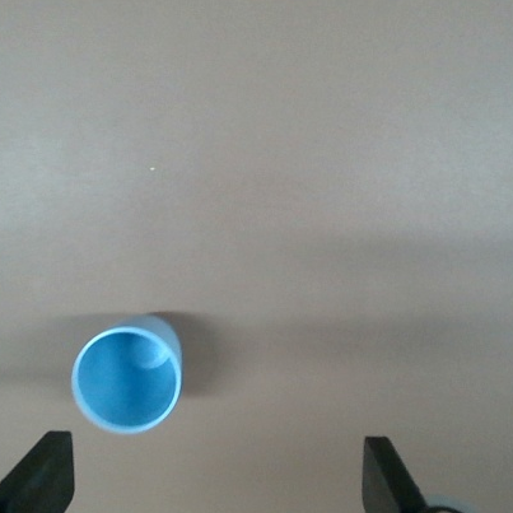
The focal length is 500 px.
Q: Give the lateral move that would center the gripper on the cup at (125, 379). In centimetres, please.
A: My estimate is 10.1cm left.
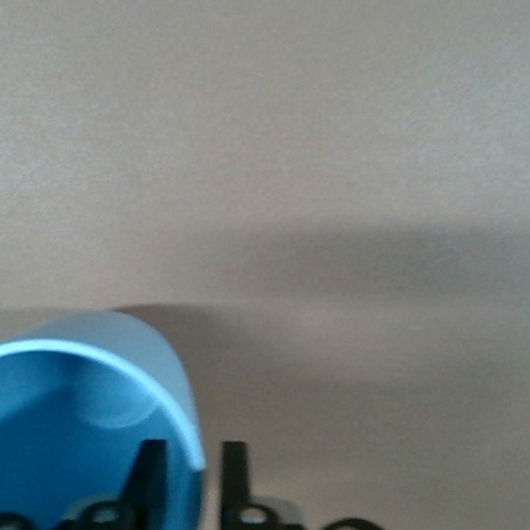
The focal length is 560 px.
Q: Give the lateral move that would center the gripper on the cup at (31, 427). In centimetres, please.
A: My estimate is 6.2cm left.
